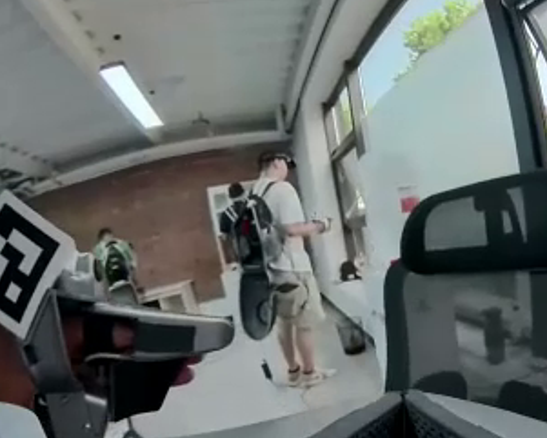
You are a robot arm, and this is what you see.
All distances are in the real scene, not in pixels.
I want to know how far the spot at pixel x=360, y=137 is from the spot at pixel x=369, y=349. Answer in a sentence.
=> I get 1.85 meters.
I want to know how far the spot at pixel x=342, y=264 is from the spot at pixel x=215, y=264. Answer in a sentence.
=> I get 1.88 meters.
I want to know how far the spot at pixel x=400, y=48 is from the spot at pixel x=273, y=39. Answer in a sentence.
=> I get 1.31 meters.
What's the depth of the spot at pixel x=369, y=349 in this frame? Tell me briefly.
=> Looks like 1.96 meters.
I'm trying to tell which is farther from the camera, the spot at pixel x=400, y=48 or the spot at pixel x=342, y=264. Answer in a sentence.
=> That would be the spot at pixel x=342, y=264.
What's the depth of the spot at pixel x=273, y=39 in this frame? Answer in a sentence.
=> I'd say 2.49 meters.
How far is the spot at pixel x=360, y=137 from where the picture was taken? Tell me briefly.
=> Approximately 2.36 meters.
